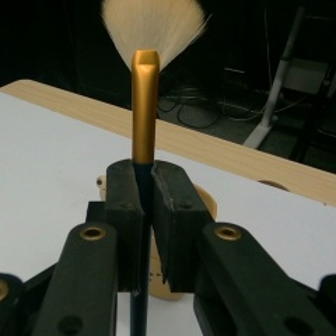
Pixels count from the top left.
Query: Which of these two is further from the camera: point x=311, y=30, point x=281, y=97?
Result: Point x=281, y=97
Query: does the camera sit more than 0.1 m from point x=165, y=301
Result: Yep
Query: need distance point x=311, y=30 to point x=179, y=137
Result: Around 1.24 m
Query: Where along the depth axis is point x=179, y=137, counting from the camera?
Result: Around 0.48 m
